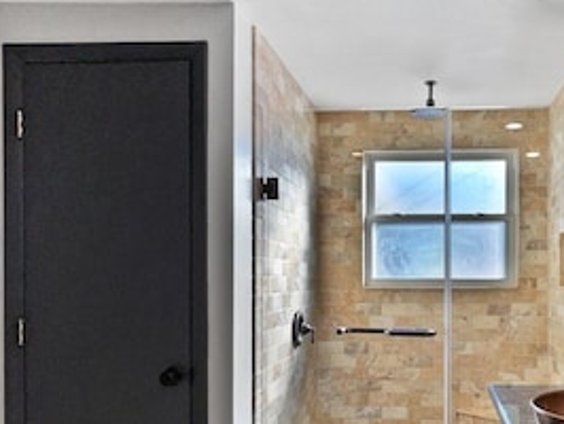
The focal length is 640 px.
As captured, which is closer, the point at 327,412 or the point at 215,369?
the point at 215,369

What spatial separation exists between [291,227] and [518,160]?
1280 mm

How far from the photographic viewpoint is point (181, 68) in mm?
2568

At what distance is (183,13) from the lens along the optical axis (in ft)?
8.53

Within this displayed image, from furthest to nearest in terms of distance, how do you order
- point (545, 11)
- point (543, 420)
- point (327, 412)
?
point (327, 412), point (545, 11), point (543, 420)

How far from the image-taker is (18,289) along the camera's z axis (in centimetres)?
262

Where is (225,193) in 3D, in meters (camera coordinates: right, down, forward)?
(-0.19, -0.06, 2.49)

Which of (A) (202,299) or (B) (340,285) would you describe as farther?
(B) (340,285)

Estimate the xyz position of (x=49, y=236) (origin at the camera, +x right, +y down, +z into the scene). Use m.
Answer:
(-0.83, 0.11, 2.61)

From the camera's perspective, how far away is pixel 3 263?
2.64 meters

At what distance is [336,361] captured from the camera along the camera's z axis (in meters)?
3.37

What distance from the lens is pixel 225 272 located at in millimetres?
2454

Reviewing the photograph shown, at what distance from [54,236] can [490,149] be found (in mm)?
2128

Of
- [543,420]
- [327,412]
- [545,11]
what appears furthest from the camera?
[327,412]

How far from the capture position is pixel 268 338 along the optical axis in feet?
9.08

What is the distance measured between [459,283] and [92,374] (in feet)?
5.82

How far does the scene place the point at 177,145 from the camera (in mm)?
2536

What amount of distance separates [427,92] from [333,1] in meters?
1.12

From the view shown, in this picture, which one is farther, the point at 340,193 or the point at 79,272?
the point at 340,193

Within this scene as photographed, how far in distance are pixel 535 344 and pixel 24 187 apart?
2490 millimetres

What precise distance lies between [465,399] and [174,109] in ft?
6.35

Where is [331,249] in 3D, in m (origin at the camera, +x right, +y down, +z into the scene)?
(0.29, 0.21, 3.53)

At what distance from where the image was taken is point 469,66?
3.00m
